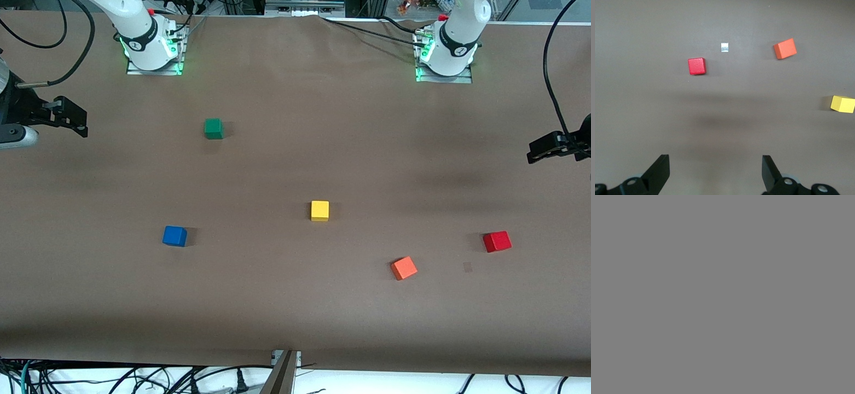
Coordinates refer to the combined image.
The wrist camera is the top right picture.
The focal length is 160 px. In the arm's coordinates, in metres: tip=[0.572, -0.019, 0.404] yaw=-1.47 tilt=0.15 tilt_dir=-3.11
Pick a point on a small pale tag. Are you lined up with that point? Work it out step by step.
Small pale tag: at (725, 47)
Going straight down, the gripper lands at: (724, 89)
Error right in the image: about 0.006 m
Error up in the image: about 0.144 m
Image right, in the arm's axes = (cos(yaw), sin(yaw)) = (cos(-1.47), sin(-1.47)) = (0.101, -0.995)
Image up, in the arm's axes = (-sin(yaw), cos(yaw)) = (0.995, 0.101)
Move = error right * image right + error up * image up = 0.006 * (0.101, -0.995) + 0.144 * (0.995, 0.101) = (0.144, 0.009) m
New position = tip + move = (0.572, -0.019) + (0.144, 0.009) = (0.716, -0.010) m
Length of the move = sqrt(0.144^2 + 0.009^2) = 0.144 m
Lined up (within 0.02 m)? 0.144 >= 0.02, so no
